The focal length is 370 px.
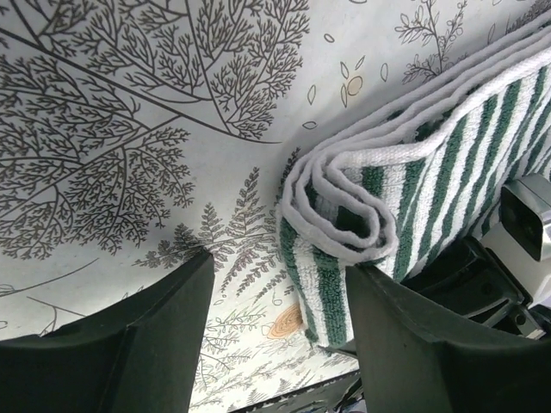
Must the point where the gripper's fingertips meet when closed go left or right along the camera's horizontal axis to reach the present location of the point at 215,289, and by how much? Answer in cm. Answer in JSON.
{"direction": "left", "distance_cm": 2.8}

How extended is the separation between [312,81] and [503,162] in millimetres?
139

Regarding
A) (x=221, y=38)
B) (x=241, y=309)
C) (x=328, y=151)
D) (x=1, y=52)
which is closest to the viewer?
(x=1, y=52)

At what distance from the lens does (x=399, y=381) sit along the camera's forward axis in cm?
7.9

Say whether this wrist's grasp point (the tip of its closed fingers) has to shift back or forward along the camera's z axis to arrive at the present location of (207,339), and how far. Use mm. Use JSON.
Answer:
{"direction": "forward", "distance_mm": 45}

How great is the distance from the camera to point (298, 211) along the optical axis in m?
0.138

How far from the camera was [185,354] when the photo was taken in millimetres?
109

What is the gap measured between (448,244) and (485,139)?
107mm

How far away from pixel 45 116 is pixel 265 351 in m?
0.210

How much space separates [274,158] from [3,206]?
0.264 ft

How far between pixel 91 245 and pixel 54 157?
33 millimetres

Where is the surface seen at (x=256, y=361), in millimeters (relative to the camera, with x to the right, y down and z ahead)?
(-13, 107, 255)

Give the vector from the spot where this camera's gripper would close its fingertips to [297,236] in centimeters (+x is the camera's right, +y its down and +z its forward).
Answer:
(0.7, -0.9, -0.4)

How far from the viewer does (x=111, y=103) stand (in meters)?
0.091

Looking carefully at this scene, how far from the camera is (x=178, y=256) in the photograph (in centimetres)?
14.0

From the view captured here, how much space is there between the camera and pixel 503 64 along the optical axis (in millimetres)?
148

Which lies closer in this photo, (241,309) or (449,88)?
(449,88)

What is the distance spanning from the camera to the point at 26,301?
0.115 m

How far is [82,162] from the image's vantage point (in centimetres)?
9.6

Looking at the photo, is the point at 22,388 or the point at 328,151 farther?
the point at 328,151

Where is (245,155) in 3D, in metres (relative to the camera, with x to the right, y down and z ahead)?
(-0.010, -0.017, 0.126)

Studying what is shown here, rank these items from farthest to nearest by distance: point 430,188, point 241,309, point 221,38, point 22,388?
point 241,309 > point 430,188 > point 221,38 > point 22,388

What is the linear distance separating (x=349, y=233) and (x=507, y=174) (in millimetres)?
154

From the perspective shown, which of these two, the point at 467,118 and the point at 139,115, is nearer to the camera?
the point at 139,115

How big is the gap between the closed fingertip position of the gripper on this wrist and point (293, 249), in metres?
0.008

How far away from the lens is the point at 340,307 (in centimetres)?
19.5

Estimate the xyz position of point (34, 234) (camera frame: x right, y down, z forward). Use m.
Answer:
(-0.066, 0.008, 0.102)
